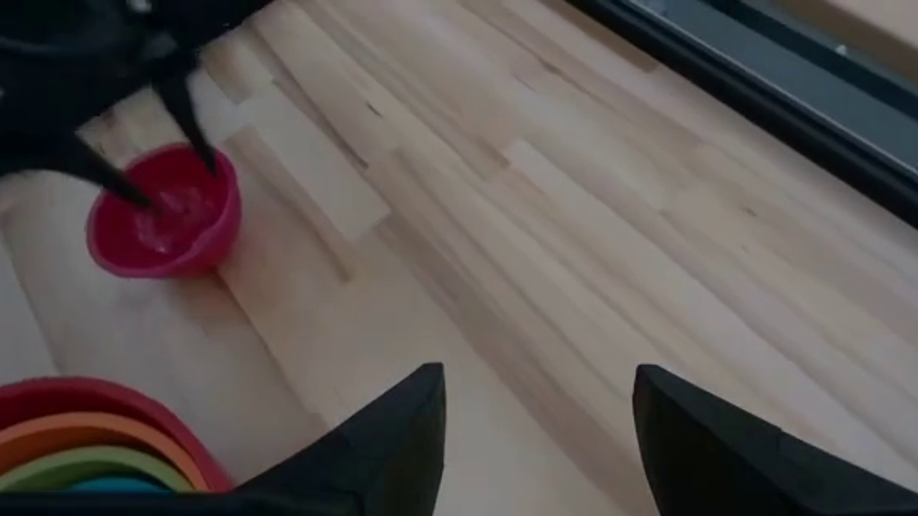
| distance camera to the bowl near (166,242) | 41.8 centimeters |
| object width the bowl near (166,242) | 11.7 centimeters |
